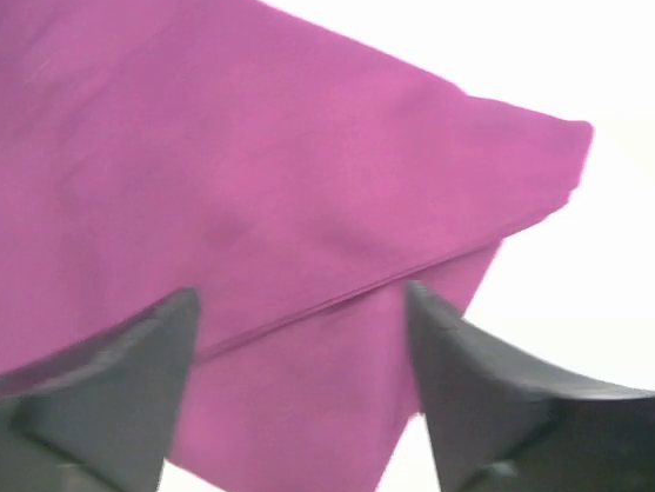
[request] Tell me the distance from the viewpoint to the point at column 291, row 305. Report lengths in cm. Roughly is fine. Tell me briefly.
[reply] About 26 centimetres from the camera.
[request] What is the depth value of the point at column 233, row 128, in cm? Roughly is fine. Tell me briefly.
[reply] Around 28 centimetres.
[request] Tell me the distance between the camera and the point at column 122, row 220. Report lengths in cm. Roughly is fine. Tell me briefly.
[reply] Estimated at 29 centimetres.
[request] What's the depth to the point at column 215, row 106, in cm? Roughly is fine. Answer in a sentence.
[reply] It's 29 centimetres away.
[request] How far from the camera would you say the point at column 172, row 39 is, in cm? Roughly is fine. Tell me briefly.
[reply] Looks like 29 centimetres.
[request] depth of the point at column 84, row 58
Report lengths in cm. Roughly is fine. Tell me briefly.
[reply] Close to 29 centimetres.
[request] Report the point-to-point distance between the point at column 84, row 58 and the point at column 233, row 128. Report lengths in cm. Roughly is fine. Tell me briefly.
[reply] Just about 11 centimetres.
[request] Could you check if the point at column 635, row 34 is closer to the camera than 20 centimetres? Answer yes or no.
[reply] No
